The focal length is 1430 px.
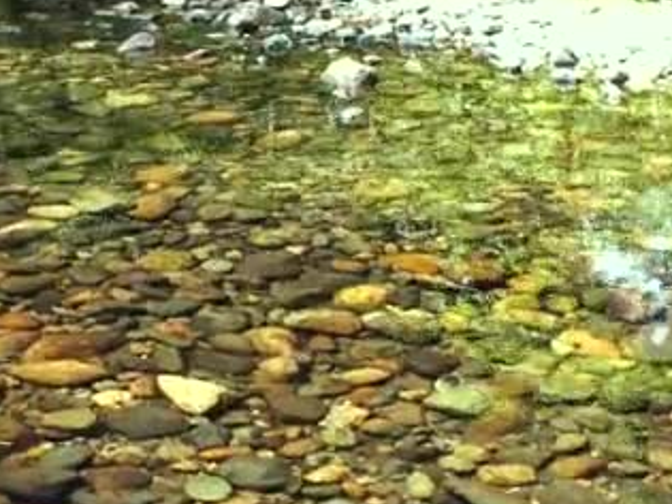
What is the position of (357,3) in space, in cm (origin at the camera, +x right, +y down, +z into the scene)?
(13, -158, 915)

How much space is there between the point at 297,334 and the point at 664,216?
1871mm

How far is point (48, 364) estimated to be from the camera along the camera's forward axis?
3.92 metres

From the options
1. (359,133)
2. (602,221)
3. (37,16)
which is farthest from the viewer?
(37,16)

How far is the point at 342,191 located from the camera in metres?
5.56

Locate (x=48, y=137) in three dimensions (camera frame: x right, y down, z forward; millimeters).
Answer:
(-1237, -492, 6081)

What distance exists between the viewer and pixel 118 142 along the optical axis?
6056 mm

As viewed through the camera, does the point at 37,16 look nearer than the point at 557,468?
No

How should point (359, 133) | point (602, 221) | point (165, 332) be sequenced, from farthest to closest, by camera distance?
point (359, 133), point (602, 221), point (165, 332)

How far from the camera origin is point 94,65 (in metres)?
7.49

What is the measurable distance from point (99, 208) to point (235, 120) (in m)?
1.43

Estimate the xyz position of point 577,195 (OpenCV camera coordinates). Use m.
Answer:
(0.93, -0.22, 5.64)

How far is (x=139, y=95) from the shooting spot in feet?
22.6

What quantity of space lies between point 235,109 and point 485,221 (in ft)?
5.99

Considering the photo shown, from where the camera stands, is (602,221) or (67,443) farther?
(602,221)

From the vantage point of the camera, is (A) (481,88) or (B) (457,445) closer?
(B) (457,445)

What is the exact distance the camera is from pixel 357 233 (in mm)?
5095

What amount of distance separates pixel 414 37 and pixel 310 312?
14.1 ft

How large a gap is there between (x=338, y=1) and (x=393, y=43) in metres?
1.13

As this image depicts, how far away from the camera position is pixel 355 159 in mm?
5975

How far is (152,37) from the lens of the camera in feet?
26.7

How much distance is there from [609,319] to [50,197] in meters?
2.13

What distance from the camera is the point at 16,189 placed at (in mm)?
5369
